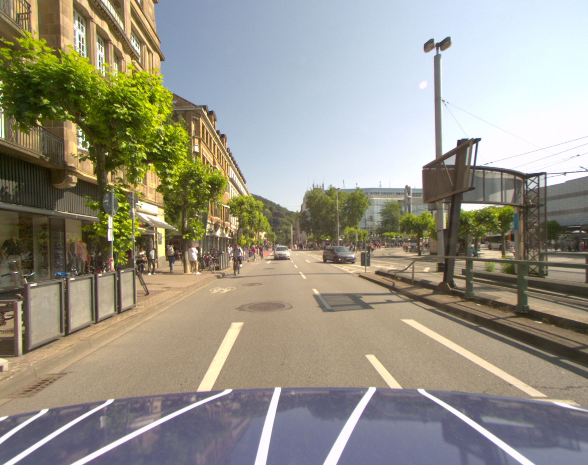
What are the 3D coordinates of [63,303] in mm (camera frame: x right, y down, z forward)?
(-3785, 1159, 4298)

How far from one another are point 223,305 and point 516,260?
1079 cm

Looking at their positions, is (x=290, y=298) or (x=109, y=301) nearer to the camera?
(x=109, y=301)

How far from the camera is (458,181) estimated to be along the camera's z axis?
764 cm

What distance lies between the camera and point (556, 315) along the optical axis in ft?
28.5

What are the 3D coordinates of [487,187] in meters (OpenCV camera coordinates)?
(6.42, -1.47, 9.81)

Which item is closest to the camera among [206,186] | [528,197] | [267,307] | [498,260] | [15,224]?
[267,307]

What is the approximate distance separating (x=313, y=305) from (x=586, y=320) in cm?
745

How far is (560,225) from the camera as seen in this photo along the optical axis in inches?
2774

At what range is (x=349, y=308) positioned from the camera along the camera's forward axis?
27.5 feet

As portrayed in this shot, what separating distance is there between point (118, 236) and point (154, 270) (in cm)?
975

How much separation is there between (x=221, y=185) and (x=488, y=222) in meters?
26.0

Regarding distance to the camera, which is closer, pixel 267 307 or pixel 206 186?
pixel 267 307

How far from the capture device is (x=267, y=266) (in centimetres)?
2160

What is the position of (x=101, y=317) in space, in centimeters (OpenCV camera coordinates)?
(-387, 170, 529)

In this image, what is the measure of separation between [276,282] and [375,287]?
4.84 metres

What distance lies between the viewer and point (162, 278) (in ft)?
43.8

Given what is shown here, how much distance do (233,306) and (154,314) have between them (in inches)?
80.2

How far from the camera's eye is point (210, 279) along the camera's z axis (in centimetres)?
1340

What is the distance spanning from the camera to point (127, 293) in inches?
247

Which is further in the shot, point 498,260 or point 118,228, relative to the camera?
point 498,260

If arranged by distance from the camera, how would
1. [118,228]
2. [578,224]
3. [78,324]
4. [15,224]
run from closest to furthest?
1. [78,324]
2. [118,228]
3. [15,224]
4. [578,224]

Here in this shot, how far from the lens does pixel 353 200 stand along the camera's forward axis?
7670cm
